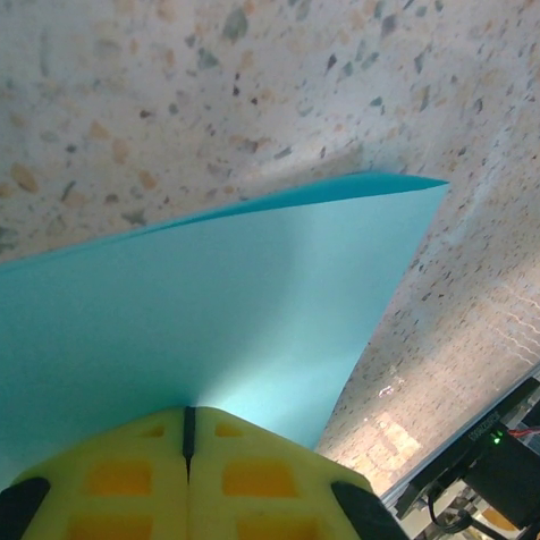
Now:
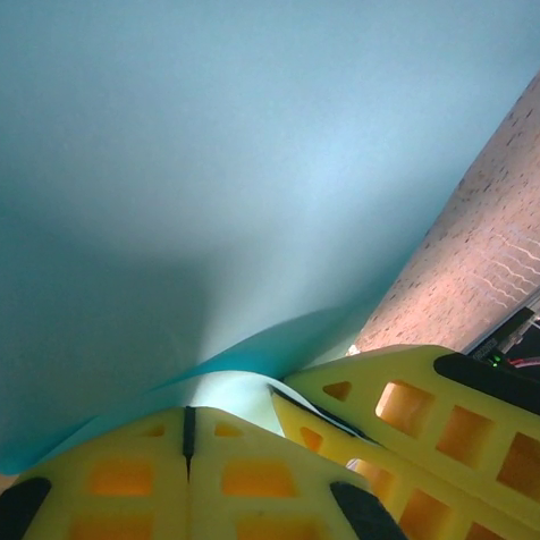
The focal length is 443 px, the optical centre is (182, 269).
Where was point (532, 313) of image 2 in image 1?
[539, 384]
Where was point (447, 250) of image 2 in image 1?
[378, 402]
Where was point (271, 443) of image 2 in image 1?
on the gripper
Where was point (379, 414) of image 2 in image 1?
out of view
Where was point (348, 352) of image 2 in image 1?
hidden
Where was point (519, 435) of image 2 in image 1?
out of view
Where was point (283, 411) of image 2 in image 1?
out of view
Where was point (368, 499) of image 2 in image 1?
on the gripper
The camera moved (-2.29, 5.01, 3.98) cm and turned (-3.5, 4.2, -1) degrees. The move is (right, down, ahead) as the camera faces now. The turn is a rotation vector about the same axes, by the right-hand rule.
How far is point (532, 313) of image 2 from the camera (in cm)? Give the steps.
In image 1: (539, 384)
Lens distortion: too large to triangulate
Estimated depth ≈ 43.7 cm
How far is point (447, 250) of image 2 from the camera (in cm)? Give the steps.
In image 1: (378, 402)
Lens distortion: small
Corrected for the turn = (378, 402) rotated by (3.5, -4.2, 1) degrees = (336, 373)
Disparity in y = 373 - 250 = 123 px
Pixels from centre = 373 - 269 = 104 px
Depth = (focal length * move down - pixels from centre * move ahead) / disparity = (443 * 5.01 - 104 * 3.98) / 123 = (2219.43 - 413.92) / 123 = 1805.51 / 123 = 14.7 cm
